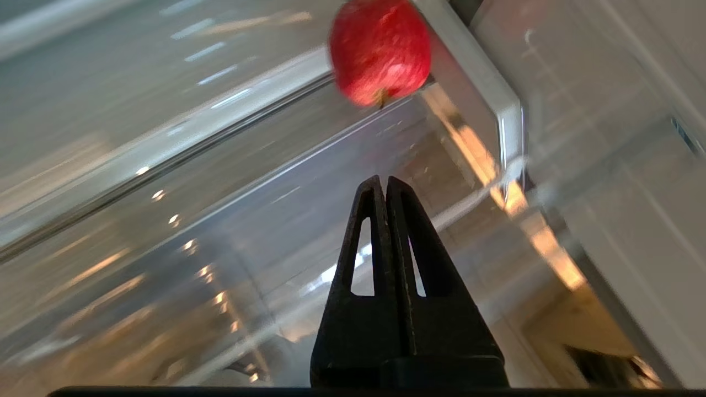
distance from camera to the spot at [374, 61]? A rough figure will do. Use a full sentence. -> The spot at [374, 61] lies at roughly 24 centimetres from the camera.
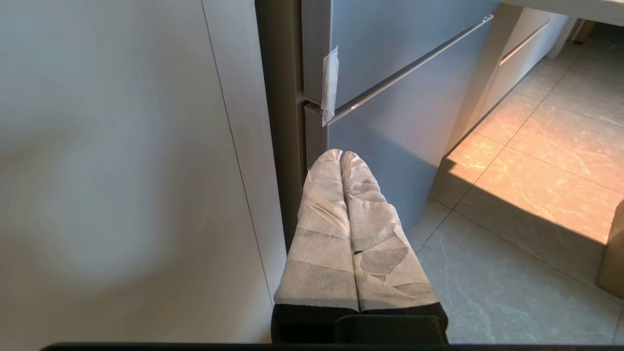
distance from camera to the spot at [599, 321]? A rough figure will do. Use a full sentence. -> The spot at [599, 321] lies at roughly 99 centimetres from the camera.
